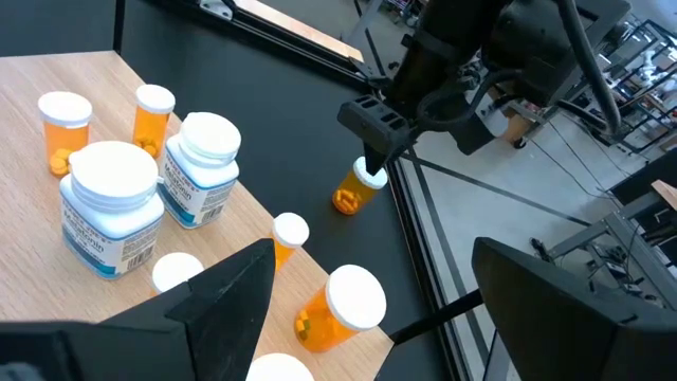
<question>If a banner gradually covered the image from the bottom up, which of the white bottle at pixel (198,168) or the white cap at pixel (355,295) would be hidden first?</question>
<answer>the white cap</answer>
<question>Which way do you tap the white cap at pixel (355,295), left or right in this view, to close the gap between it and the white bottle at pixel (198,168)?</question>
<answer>left</answer>
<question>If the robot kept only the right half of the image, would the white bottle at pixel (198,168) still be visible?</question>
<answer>no</answer>
